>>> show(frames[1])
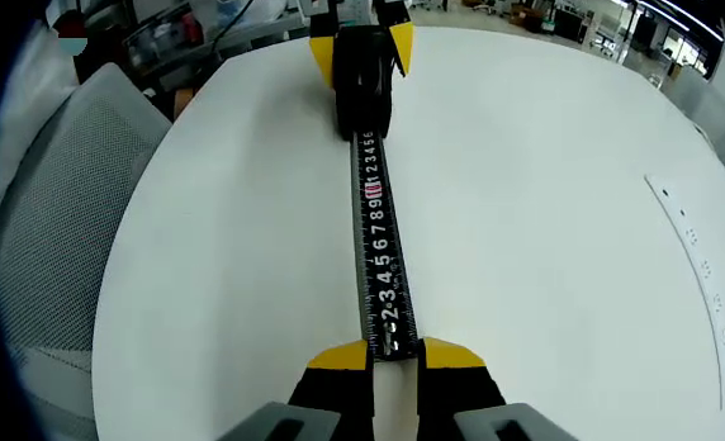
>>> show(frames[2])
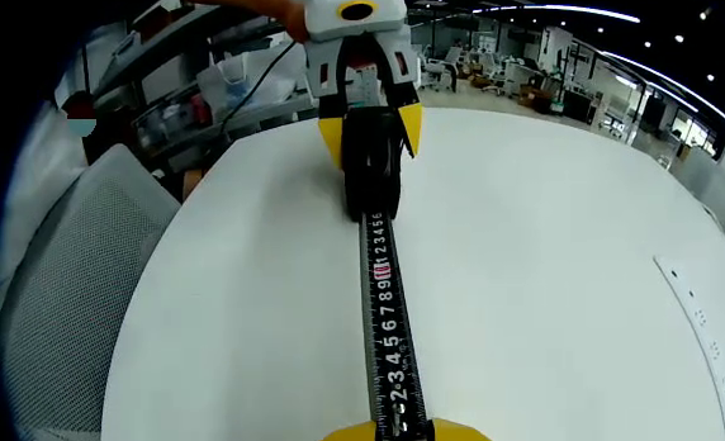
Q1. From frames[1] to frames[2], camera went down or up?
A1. up

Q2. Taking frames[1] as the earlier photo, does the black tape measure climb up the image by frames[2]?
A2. no

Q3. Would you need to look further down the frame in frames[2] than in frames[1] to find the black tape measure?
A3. yes

